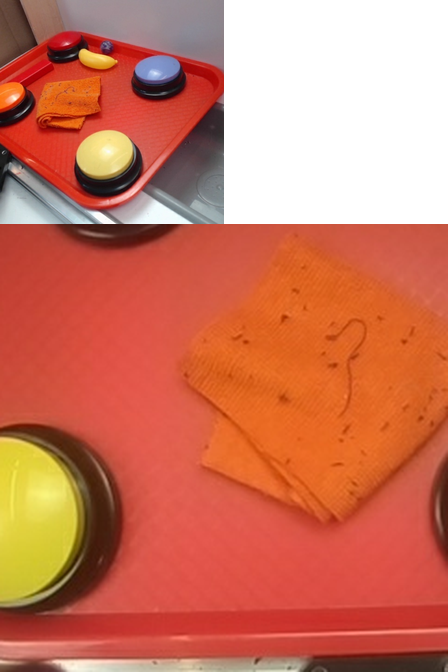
The camera sees the yellow button located at (4, 519) at a depth of 274 millimeters.
From where the picture was taken, the surface at (217, 278) is about 316 millimeters away.
As far as I can tell, the folded orange cloth located at (328, 376) is 289 millimeters from the camera.
The 3D distance between the folded orange cloth located at (328, 376) and the yellow button located at (4, 519) comes to 157 millimeters.
